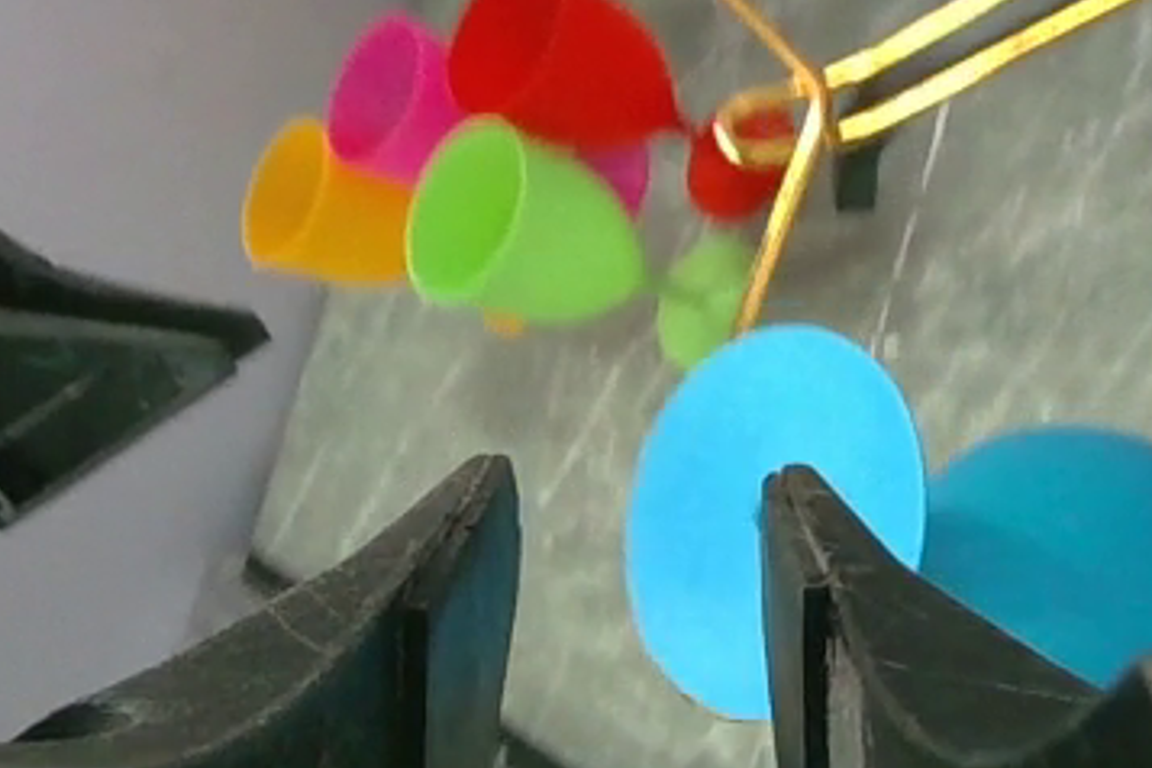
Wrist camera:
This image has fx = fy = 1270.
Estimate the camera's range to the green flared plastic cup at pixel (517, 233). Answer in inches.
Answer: Approx. 21.2 inches
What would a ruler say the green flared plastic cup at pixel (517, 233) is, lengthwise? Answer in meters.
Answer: Approx. 0.108 meters
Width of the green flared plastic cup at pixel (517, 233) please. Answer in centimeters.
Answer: Approx. 7.7 centimeters
